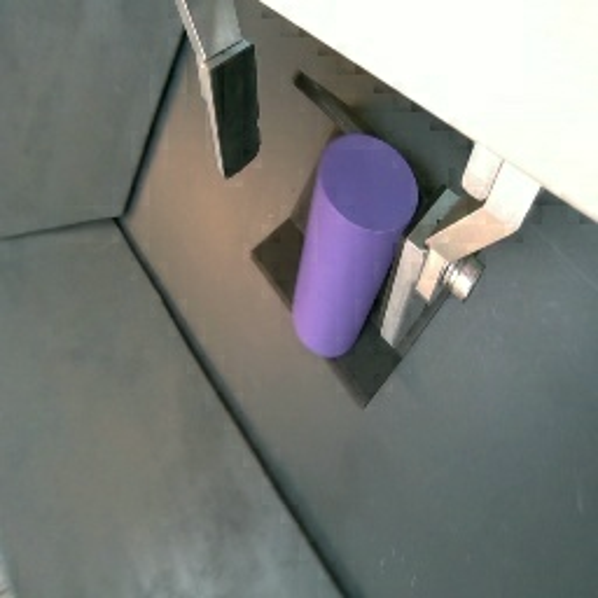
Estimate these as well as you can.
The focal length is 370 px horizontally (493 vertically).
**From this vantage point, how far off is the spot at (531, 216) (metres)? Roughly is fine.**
about 0.22 metres

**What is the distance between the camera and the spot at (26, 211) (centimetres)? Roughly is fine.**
about 40 centimetres

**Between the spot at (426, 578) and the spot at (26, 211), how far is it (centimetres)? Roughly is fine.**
about 47 centimetres

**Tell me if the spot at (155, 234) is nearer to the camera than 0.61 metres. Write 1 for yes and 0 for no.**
1

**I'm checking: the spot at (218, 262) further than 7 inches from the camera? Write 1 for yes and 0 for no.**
1

